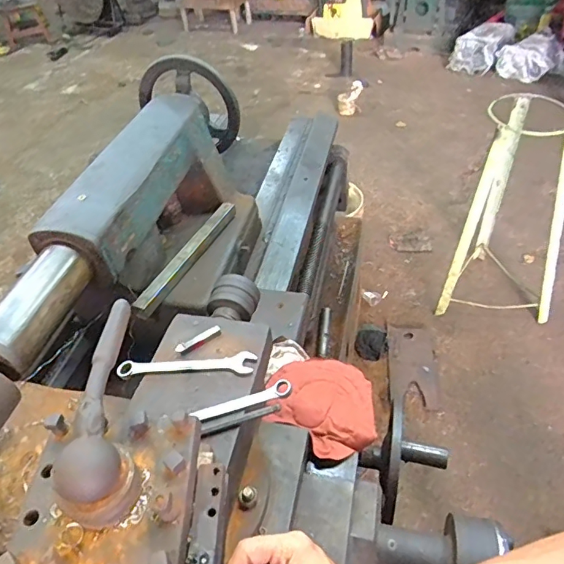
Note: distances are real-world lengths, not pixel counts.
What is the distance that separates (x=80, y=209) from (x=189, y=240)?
8.85 inches

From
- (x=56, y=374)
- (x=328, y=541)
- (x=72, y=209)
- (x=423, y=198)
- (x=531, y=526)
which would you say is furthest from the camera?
(x=423, y=198)

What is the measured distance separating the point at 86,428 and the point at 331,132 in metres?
1.101

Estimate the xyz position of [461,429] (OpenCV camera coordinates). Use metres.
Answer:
(0.609, 0.498, 1.576)

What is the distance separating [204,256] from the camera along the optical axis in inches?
34.42

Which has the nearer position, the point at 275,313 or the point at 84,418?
the point at 84,418

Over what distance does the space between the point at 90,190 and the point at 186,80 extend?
35.3 cm

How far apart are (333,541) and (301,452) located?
0.345 ft

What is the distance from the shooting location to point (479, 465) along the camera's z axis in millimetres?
1509

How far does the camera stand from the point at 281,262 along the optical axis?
38.70 inches

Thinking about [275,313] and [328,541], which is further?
[275,313]

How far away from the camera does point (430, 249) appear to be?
2149 mm

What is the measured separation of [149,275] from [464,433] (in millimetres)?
1246

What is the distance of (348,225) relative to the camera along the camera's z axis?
166.3cm

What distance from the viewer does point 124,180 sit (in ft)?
2.330

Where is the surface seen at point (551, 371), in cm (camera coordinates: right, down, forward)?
(98.5, 32.8, 170.0)

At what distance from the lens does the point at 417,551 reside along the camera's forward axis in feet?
1.756

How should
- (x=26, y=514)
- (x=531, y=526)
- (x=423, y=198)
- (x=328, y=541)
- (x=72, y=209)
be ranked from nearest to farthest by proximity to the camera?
(x=26, y=514) < (x=328, y=541) < (x=72, y=209) < (x=531, y=526) < (x=423, y=198)

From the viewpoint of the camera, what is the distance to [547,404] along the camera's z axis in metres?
1.602

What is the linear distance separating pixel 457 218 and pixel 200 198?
1.854 m

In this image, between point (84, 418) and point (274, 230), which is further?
point (274, 230)

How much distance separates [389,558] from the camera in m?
0.532

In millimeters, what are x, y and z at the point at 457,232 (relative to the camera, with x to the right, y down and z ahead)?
(876, -251, 2345)
